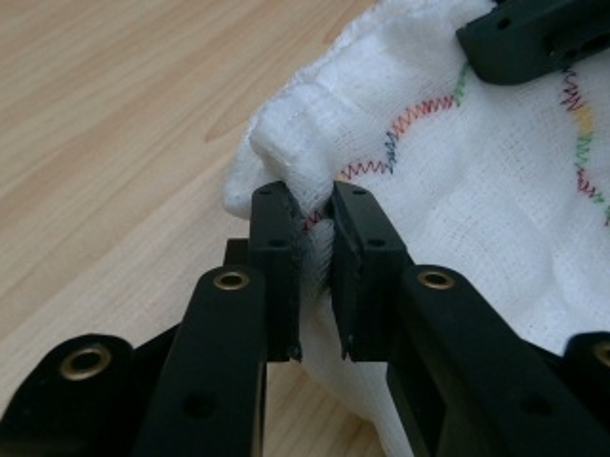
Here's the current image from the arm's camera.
the surface at 483,206 camera depth ... 108 millimeters
the surface at 309,393/the surface at 374,417 farther from lens ... The surface at 309,393
d_depth(the surface at 481,115, the bunched hem seen at 296,160) ... 23 millimeters
farther item, the surface at 286,347 vs the surface at 500,193 ... The surface at 500,193
the surface at 374,417–the bunched hem seen at 296,160 distance ... 58 millimeters
the surface at 340,376 camera range ... 91 millimeters
